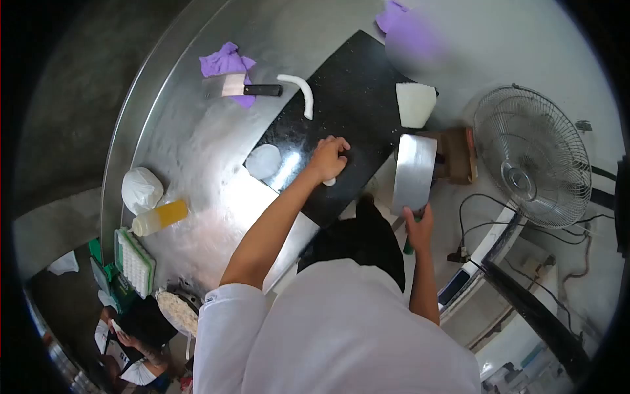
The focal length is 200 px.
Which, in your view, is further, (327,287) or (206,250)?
(206,250)

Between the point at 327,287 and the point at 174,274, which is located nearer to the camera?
the point at 327,287

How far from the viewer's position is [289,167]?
546mm

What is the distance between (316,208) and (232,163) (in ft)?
0.959

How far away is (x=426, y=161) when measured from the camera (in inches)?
16.37

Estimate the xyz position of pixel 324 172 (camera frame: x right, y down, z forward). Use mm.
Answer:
(3, -70, 421)

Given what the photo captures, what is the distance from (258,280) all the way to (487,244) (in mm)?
810

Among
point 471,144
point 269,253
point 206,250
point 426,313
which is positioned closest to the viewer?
point 269,253

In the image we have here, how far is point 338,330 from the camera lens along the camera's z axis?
0.198m

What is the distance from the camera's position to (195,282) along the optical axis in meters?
0.690

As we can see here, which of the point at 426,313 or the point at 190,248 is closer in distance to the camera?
the point at 426,313

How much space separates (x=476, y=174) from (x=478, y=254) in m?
0.406

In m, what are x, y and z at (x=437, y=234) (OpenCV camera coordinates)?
(0.601, 0.151, 0.937)

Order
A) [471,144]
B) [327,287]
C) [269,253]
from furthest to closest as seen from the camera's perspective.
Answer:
[471,144] > [269,253] > [327,287]

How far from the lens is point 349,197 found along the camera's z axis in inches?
21.69

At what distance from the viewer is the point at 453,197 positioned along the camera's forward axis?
886 millimetres

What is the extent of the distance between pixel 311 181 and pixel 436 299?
16.36 inches

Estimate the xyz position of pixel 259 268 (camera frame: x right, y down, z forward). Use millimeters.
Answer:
(-104, 102, 308)

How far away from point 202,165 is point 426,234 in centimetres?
69.5

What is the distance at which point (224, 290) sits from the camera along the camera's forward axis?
0.237m

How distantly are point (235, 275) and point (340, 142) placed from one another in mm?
369

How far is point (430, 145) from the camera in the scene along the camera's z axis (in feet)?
1.318

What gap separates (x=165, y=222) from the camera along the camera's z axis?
0.609 metres
